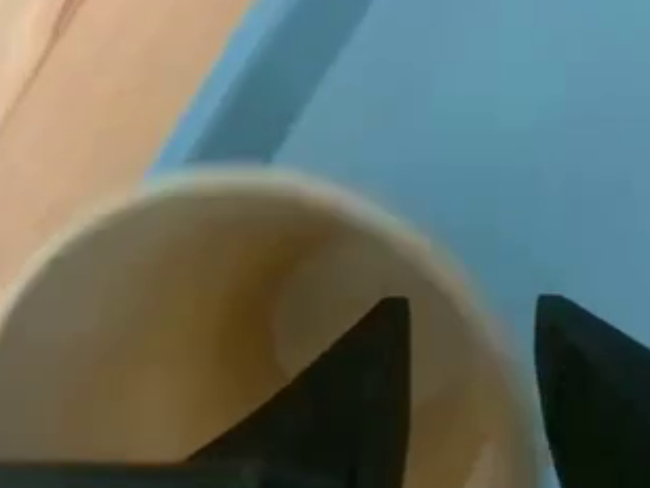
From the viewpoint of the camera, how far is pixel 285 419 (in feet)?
0.23

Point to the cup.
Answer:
(207,374)

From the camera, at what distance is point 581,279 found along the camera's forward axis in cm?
18.9

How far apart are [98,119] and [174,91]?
2.5 cm

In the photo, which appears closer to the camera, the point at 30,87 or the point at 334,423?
the point at 334,423

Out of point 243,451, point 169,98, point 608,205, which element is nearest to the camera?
point 243,451

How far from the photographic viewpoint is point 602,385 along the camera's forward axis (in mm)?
72

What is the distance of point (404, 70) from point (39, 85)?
0.370 ft

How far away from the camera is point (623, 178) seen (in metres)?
0.18

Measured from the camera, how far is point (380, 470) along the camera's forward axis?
0.09m

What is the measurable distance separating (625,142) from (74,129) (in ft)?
0.54

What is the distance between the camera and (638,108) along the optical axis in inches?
7.22

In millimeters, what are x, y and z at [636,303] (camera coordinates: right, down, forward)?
(89, 17, 187)

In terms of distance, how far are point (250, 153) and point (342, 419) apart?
13.9cm

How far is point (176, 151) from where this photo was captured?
189mm

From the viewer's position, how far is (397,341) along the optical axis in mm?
94

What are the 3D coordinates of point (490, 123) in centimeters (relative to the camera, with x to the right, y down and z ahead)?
(4.8, -3.5, 19.2)

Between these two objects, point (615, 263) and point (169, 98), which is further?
point (169, 98)
